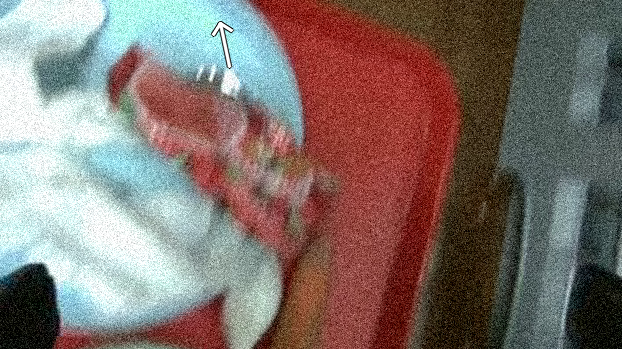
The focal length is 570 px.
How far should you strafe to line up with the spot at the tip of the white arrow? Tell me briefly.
0.052 m to the left, more or less.

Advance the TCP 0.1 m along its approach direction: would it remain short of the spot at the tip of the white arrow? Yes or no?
yes

